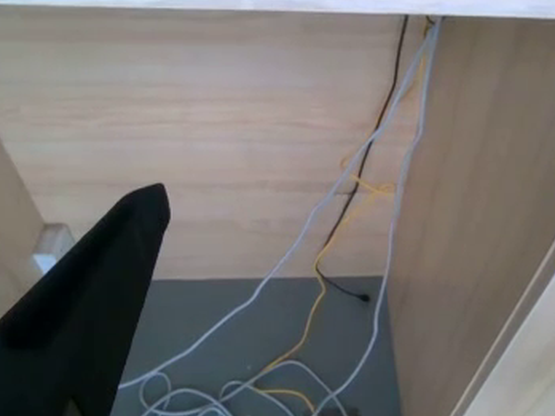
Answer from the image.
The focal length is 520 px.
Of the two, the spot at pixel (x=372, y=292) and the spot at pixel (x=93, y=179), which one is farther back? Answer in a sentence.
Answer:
The farther one is the spot at pixel (x=372, y=292).
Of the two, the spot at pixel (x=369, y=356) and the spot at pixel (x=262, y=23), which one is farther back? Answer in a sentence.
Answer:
The farther one is the spot at pixel (x=369, y=356).
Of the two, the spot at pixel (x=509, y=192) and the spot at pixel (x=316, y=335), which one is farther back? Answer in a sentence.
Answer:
The farther one is the spot at pixel (x=316, y=335).
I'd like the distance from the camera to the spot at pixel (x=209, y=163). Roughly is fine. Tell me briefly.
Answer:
103 cm, roughly.
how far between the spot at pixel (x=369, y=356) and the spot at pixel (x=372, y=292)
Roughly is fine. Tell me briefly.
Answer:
roughly 16 cm
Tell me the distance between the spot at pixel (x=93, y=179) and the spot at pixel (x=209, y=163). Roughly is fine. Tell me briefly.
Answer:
~23 cm
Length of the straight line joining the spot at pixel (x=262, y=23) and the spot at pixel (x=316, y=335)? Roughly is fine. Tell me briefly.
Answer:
Estimated: 67 cm.
